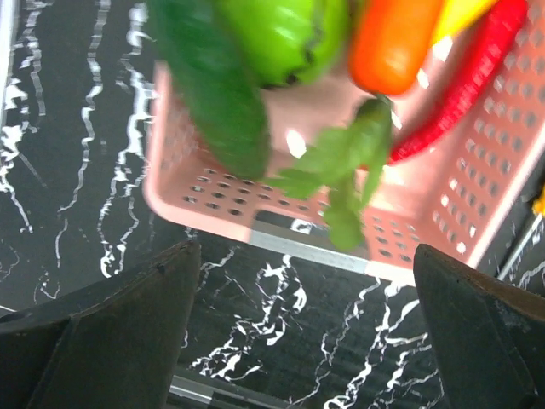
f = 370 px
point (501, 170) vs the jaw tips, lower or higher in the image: higher
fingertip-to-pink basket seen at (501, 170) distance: 5.7 inches
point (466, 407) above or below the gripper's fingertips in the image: below
